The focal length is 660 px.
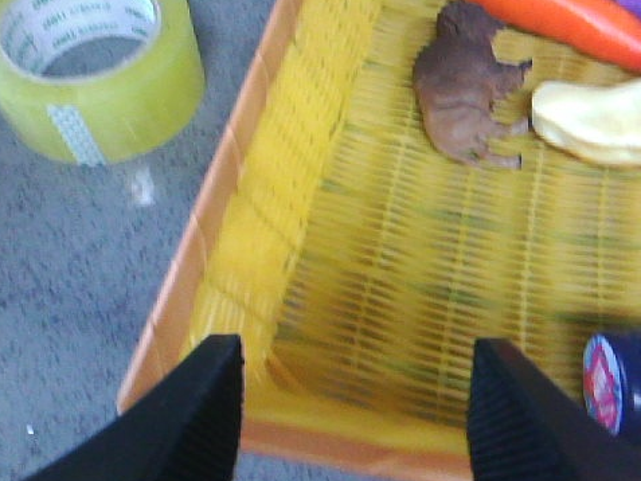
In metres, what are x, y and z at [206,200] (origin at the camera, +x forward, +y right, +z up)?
(0.224, -0.038, 0.013)

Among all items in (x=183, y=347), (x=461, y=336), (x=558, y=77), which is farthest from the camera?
(x=558, y=77)

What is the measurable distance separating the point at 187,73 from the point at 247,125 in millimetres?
85

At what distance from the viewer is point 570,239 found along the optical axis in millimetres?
276

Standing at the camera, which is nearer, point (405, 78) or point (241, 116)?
point (241, 116)

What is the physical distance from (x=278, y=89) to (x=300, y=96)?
0.059ft

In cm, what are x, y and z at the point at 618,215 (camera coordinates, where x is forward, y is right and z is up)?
(28.0, 13.0, 1.1)

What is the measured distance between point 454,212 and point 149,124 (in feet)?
0.480

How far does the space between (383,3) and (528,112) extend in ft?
0.335

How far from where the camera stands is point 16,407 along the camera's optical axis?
269mm

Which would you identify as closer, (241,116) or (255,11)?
(241,116)

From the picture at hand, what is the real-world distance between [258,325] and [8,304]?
0.117m

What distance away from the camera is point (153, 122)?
0.312m

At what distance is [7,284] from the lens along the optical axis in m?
0.298

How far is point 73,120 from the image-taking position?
0.295 m

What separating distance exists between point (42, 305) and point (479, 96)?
0.691ft

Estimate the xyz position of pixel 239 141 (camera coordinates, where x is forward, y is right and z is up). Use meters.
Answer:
(0.239, -0.029, 0.036)

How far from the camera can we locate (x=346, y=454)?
0.588 ft

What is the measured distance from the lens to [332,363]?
0.832 ft

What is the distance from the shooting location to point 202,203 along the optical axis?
224 mm

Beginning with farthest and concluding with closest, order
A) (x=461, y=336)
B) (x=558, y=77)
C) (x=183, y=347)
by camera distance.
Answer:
(x=558, y=77)
(x=461, y=336)
(x=183, y=347)

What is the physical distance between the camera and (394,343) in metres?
0.258
